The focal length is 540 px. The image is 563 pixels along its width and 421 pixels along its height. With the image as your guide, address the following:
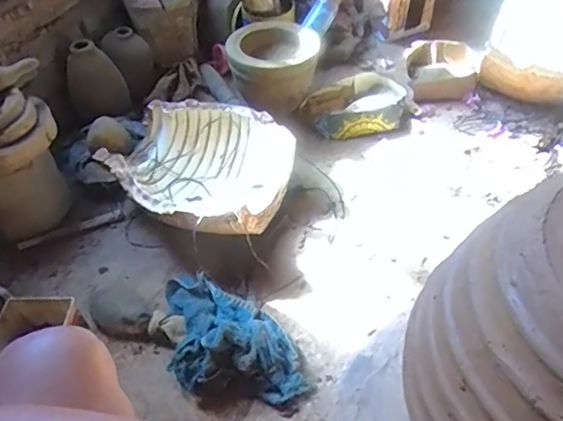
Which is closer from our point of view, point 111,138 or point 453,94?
point 111,138

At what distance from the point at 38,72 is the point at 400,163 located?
83.2 cm

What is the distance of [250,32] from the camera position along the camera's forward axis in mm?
1241

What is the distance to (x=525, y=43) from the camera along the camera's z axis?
1417 mm

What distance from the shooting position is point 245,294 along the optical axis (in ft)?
3.308

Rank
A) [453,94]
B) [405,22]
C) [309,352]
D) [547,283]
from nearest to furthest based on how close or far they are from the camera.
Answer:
[547,283] → [309,352] → [453,94] → [405,22]

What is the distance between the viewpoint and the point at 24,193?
3.413 feet

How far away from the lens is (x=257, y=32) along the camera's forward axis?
1244 millimetres

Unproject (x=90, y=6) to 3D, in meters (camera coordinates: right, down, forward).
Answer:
(-0.448, -0.478, 1.260)

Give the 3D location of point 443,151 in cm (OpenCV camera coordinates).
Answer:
(37.1, -13.5, 122.6)

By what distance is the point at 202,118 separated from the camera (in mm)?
1142

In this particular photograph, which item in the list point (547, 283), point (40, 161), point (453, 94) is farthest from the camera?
point (453, 94)

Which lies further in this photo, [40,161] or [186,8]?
[186,8]

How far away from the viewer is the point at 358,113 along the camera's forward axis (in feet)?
4.169

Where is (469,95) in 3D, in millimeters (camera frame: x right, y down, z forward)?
(459, -282, 1315)

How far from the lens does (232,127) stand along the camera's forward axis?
3.782 feet

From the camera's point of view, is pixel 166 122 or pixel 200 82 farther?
pixel 200 82

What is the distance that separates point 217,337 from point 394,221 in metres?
0.474

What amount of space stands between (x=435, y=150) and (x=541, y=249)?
945 millimetres

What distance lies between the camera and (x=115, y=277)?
1.043 metres

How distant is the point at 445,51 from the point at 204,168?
2.298ft

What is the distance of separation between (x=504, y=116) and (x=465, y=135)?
0.109m

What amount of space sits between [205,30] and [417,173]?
0.700 meters
